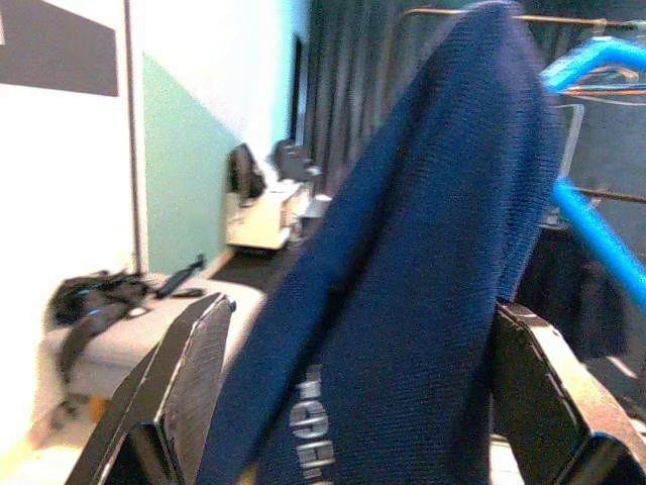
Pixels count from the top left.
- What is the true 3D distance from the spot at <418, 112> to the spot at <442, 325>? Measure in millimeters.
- roughly 57 millimeters
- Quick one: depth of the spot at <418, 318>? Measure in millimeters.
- roughly 98 millimeters
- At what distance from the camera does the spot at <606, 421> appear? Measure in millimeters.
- roughly 65 millimeters
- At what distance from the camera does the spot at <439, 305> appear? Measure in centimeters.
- roughly 9.6 centimeters
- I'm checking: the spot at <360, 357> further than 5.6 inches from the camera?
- no
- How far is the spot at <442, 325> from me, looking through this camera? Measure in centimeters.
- roughly 9.5 centimeters
